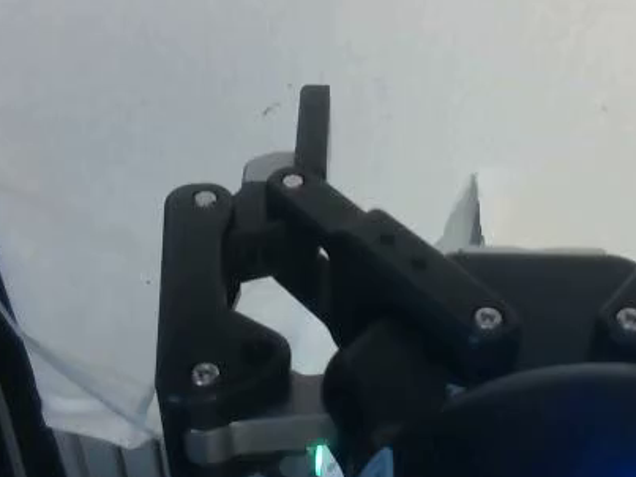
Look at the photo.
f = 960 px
What's the camera depth reading for the point at [32, 436] (centimetres)? Return JSON.
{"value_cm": 104.2}

How do the point at [515, 244] and the point at [359, 13] compare, which is closer to the camera? Return JSON.
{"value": "point at [359, 13]"}

Depth reading at the point at [404, 41] (centimetres)? Return JSON.
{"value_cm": 61.3}

